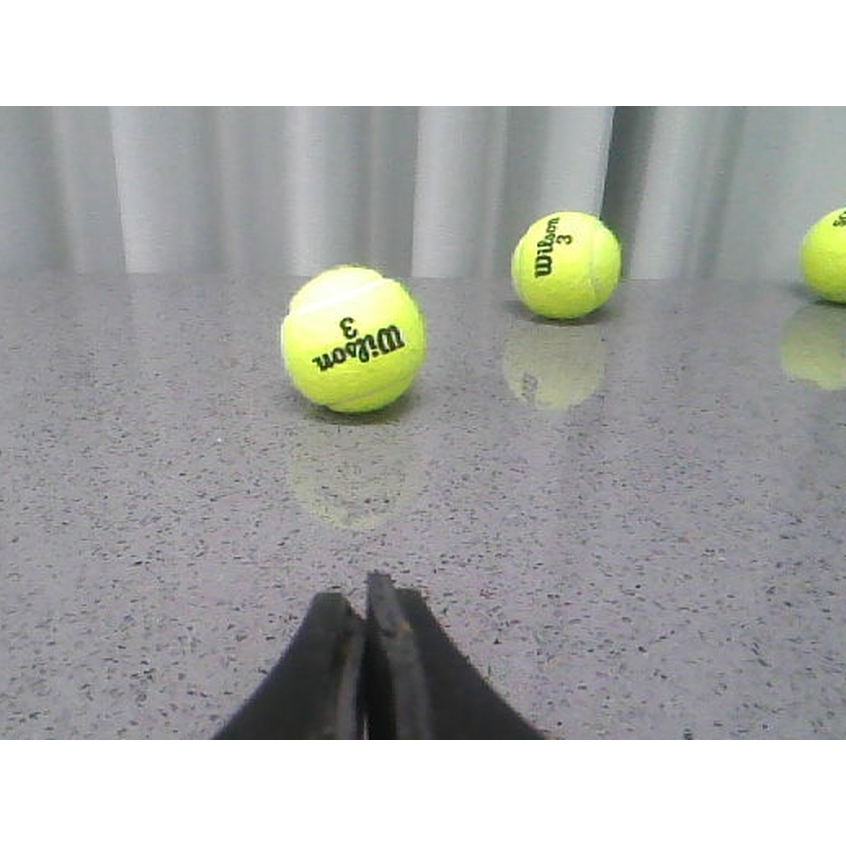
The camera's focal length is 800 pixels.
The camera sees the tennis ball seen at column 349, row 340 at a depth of 35.2 centimeters.
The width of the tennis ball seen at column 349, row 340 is 6.6 centimeters.
